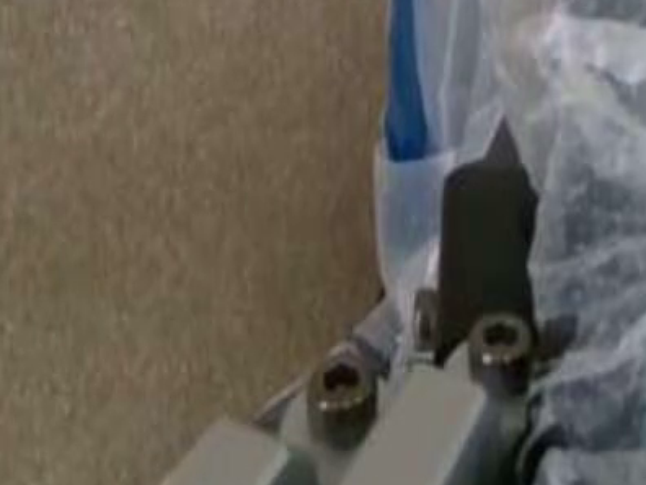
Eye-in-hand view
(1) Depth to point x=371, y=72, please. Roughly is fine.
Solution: Depth: 36 centimetres.
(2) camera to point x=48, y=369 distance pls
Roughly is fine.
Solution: That's 34 centimetres.
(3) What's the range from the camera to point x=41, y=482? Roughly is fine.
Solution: About 34 centimetres.
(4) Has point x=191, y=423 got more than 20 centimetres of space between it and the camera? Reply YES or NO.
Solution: YES.
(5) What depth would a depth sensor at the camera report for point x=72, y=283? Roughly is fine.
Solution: That's 35 centimetres.
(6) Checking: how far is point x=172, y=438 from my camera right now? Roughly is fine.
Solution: Estimated at 35 centimetres.
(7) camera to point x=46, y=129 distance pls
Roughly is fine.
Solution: It's about 35 centimetres away.
